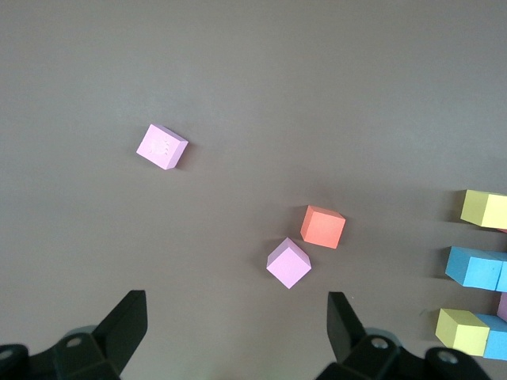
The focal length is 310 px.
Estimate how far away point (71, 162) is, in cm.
62.8
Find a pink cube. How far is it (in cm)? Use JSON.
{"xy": [162, 146], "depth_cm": 55.7}
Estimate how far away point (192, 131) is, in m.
0.609
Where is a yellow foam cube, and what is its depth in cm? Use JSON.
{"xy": [462, 332], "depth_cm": 58.8}
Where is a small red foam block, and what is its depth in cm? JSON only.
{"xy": [322, 225], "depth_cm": 56.6}
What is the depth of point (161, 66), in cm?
59.2
